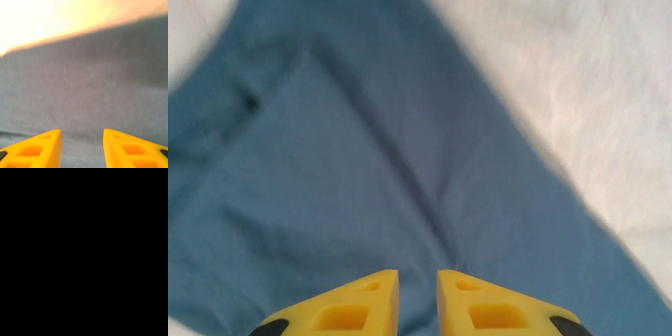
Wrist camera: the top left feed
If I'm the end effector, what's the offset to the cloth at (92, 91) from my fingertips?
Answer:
Right 11mm / up 5mm / forward 54mm
